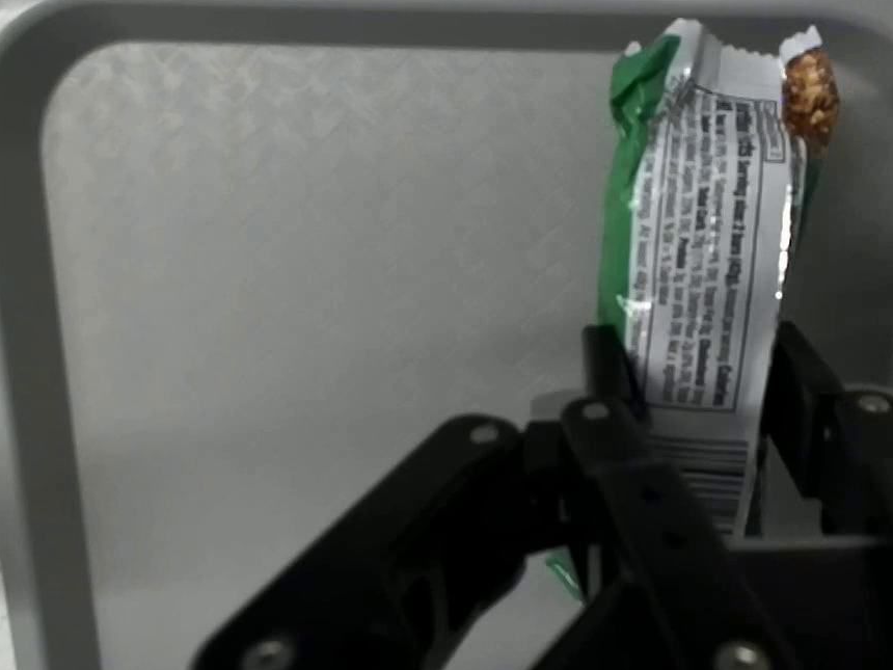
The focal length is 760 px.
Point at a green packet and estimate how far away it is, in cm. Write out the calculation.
Position in the image: (724, 109)
Endpoints: (599, 271), (783, 282)
Span in pixels = √((783 - 599)² + (282 - 271)²) = 184 px
True span ≈ 3.7 cm
Distance = focal length × true span / span in pixels = 760 × 3.7 / 184 = 15.3 cm
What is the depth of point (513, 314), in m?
0.23
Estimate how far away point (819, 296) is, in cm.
22.4
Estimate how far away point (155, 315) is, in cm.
24.7
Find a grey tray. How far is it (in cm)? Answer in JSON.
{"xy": [276, 153], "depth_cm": 23.1}
